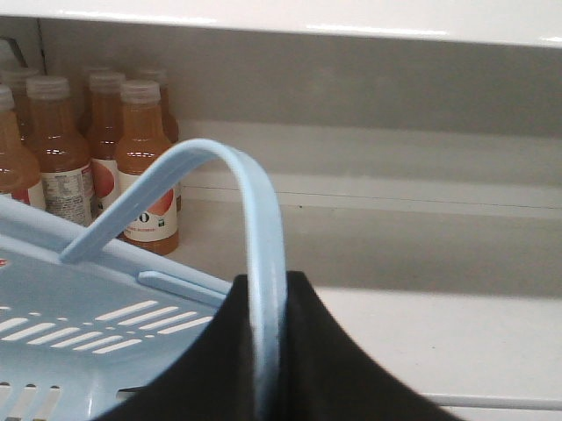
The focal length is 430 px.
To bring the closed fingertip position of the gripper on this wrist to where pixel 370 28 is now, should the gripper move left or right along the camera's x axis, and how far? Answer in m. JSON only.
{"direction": "right", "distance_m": 0.053}

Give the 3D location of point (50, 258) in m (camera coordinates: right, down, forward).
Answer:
(-0.077, 0.024, 0.154)

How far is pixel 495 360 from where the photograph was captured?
0.398 metres

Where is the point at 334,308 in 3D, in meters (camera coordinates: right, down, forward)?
(0.067, 0.121, 0.451)

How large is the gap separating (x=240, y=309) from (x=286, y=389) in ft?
0.076

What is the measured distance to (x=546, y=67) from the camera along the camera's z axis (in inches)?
22.67

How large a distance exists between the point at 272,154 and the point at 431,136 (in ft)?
0.753

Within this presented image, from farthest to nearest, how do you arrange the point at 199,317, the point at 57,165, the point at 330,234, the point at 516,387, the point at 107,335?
the point at 330,234 → the point at 57,165 → the point at 516,387 → the point at 107,335 → the point at 199,317

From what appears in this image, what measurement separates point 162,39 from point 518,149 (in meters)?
0.521

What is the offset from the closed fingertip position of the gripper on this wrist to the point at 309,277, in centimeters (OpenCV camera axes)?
(4.6, 6.9, 37.9)

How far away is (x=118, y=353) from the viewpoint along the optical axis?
28.4 cm

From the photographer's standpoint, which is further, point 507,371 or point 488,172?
point 488,172

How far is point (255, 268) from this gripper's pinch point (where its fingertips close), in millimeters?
28

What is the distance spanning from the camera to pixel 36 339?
0.259 meters

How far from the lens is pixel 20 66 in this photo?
0.535m

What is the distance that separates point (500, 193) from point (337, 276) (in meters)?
0.319

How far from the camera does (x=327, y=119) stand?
62.0cm

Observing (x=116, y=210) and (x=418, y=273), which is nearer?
(x=116, y=210)

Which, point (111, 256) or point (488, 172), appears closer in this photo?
point (111, 256)

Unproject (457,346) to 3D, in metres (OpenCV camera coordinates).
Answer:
(0.177, 0.146, 0.411)

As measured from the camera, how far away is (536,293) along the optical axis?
496 millimetres

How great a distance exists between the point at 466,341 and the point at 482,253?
0.191 metres

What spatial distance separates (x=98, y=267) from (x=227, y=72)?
47.7 centimetres

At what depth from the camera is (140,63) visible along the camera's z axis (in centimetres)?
59.8

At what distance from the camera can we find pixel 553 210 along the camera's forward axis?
0.660m

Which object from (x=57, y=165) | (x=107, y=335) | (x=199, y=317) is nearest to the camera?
(x=199, y=317)

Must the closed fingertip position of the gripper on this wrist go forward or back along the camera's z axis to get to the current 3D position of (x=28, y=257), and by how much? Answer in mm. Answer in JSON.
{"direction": "forward", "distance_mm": 31}
